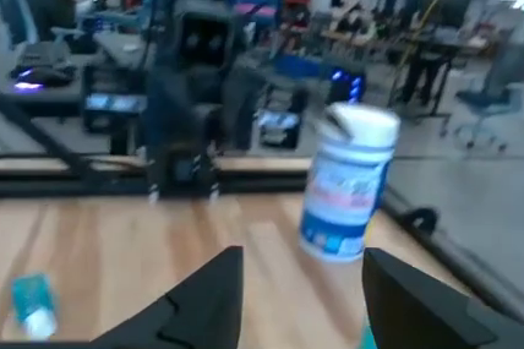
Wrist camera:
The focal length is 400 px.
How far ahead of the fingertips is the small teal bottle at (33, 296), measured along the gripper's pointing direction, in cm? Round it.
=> 26 cm or so.
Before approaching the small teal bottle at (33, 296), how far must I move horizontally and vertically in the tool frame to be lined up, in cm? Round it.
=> It's 26 cm to the left and 20 cm down.
